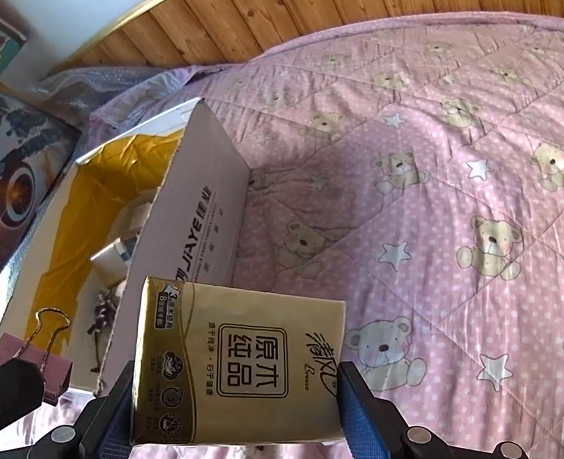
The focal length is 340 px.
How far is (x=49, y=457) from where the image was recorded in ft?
0.166

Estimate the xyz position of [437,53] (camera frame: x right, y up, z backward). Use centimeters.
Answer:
(24.7, 27.9, -44.0)

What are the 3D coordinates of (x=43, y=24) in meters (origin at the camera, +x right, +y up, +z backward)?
(-0.586, 0.577, -0.609)

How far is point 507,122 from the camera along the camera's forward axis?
0.309m

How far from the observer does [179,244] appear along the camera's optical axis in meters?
0.259

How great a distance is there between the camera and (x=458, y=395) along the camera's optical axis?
19.1 cm

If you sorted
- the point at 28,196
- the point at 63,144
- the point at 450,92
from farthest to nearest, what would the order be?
the point at 63,144 → the point at 28,196 → the point at 450,92

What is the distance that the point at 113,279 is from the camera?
357mm

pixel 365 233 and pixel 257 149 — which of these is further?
pixel 257 149

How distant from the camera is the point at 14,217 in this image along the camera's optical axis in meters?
0.634

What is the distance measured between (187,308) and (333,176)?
28.3 centimetres

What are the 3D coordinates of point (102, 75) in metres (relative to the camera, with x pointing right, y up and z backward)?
(-0.423, 0.400, -0.698)

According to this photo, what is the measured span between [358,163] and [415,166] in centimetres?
6.3

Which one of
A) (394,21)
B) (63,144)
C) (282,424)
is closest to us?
(282,424)

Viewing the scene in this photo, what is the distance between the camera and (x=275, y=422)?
3.57 inches

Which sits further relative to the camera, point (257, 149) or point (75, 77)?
point (75, 77)

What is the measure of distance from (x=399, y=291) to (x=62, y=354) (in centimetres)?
38.5

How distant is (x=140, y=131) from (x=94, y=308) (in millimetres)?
228

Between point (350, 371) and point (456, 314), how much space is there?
0.164 metres

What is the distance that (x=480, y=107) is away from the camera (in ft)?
1.115

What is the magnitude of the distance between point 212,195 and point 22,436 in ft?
1.410

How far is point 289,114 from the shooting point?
47.1cm
